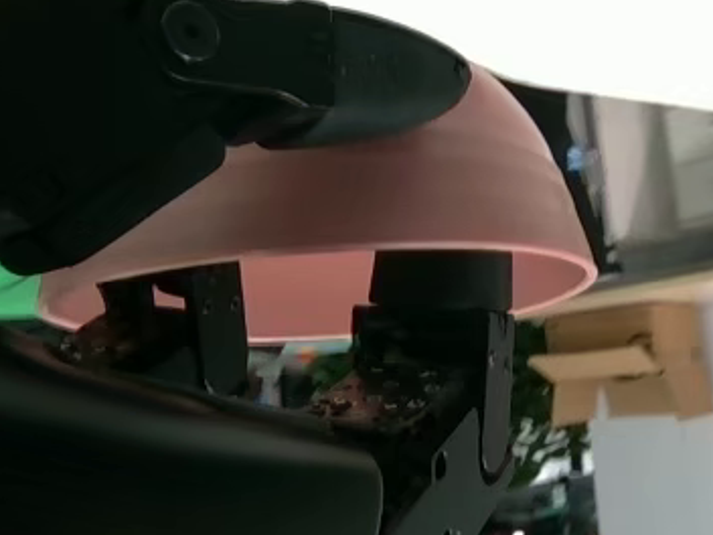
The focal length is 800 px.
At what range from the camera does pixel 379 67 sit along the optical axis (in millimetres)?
105

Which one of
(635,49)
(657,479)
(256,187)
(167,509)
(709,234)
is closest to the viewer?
(167,509)

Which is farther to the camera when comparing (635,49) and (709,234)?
(709,234)

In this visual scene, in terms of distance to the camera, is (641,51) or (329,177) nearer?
(329,177)

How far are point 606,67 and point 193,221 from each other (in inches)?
23.74

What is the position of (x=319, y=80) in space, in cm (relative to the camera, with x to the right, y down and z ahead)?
(-0.4, -2.2, 9.5)

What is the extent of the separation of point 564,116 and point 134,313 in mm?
1052

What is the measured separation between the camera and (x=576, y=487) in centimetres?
483.8

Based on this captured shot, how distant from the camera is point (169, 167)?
0.084 meters

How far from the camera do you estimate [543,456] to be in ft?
14.151

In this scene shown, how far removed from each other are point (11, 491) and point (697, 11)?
59.1 centimetres

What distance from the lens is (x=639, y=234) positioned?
203.2cm

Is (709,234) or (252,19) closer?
(252,19)

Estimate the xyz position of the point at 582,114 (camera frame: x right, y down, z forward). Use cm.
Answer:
(32.9, -22.3, 114.3)

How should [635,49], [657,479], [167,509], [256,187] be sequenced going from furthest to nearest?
[657,479], [635,49], [256,187], [167,509]

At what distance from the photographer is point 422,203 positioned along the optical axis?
0.119 meters

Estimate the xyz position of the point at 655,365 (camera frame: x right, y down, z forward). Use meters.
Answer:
(0.797, 0.262, 2.091)

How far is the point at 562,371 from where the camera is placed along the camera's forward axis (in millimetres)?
2221

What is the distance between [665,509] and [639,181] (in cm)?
105.0

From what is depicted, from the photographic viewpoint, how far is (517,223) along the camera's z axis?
129 mm

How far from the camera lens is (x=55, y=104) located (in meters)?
0.077

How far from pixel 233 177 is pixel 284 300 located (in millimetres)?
118

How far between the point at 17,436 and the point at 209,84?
0.132ft
